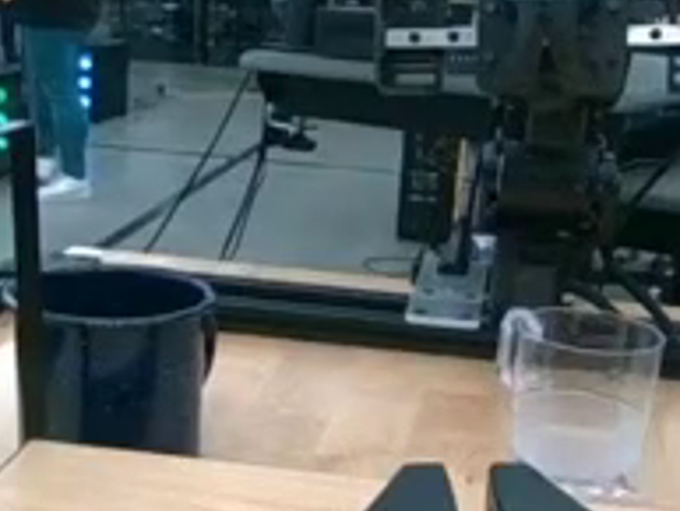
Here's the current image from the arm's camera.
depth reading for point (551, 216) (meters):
0.728
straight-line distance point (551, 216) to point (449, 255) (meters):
0.144
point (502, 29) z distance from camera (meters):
0.558
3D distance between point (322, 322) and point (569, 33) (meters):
0.295
